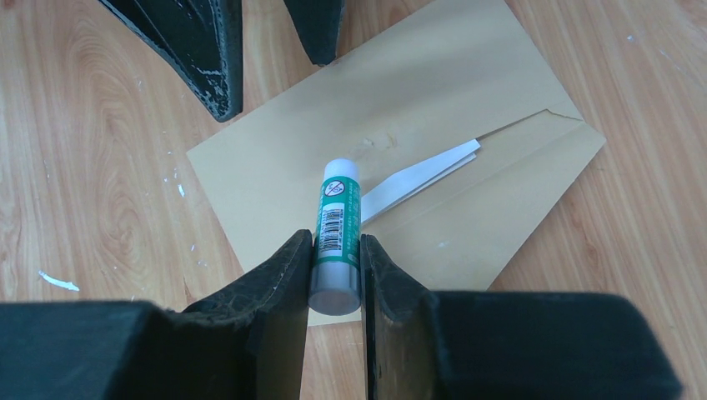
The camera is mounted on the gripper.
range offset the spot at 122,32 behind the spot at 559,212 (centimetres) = 4.1
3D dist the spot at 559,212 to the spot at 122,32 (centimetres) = 30.8
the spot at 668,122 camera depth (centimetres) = 20.1
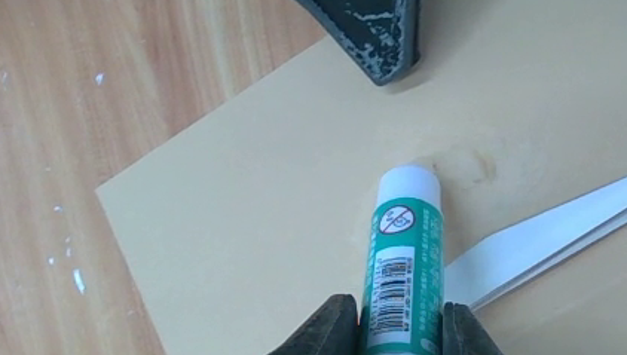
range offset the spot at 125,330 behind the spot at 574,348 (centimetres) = 5.5
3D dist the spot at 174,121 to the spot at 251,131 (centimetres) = 2.9
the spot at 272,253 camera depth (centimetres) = 20.5
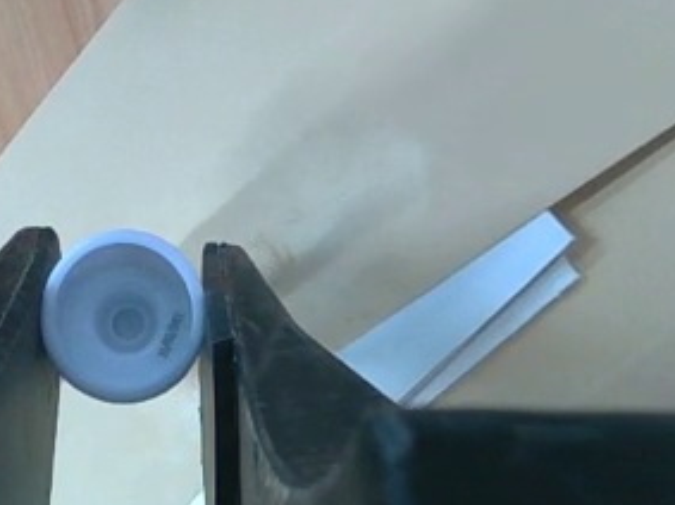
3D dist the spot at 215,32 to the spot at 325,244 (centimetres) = 4.5
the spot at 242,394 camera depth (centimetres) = 9.0
